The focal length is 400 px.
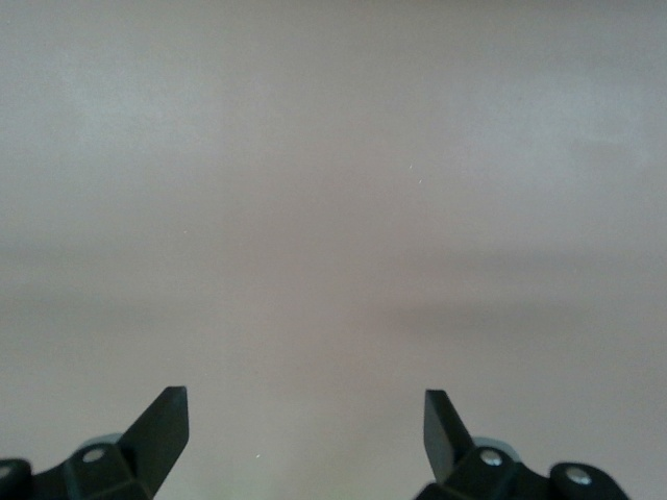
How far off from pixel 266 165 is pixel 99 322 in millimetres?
325

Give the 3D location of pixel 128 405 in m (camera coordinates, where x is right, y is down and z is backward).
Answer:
(-0.308, 0.229, -0.593)

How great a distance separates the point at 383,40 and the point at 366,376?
45.6cm

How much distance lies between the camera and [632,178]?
0.539 metres

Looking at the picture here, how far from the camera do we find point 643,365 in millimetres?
596

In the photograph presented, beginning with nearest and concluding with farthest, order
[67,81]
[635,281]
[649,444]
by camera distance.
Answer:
[67,81]
[635,281]
[649,444]

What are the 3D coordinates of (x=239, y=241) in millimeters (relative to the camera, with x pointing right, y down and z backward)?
(-131, -14, -545)

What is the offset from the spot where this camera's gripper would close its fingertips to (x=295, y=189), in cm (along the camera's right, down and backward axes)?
(-4.3, -14.2, -36.8)

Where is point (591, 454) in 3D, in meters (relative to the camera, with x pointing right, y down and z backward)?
(0.399, 0.318, -0.625)

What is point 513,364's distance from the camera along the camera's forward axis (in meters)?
0.593

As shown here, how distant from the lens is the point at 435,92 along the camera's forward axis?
51.0 cm

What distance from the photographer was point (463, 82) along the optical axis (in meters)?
0.508

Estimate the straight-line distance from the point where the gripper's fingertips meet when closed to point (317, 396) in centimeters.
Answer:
46.2

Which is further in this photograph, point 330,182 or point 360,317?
point 360,317

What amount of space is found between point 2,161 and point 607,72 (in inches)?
30.76

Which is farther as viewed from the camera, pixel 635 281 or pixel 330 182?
pixel 635 281

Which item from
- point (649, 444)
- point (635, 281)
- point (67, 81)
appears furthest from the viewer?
point (649, 444)

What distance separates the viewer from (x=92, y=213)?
1.738 ft

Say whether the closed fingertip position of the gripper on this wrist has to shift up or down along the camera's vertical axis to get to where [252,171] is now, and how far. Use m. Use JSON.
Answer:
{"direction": "up", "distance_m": 0.164}

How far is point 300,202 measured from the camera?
21.11 inches

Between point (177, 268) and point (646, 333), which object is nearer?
point (177, 268)

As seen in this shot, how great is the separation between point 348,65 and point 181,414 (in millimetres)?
465

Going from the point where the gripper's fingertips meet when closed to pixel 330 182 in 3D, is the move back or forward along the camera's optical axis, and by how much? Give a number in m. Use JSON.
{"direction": "forward", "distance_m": 0.368}

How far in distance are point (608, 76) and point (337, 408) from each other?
1.913ft

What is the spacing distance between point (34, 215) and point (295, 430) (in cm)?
47.2

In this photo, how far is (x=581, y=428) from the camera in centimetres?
61.7

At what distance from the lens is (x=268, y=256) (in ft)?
1.807
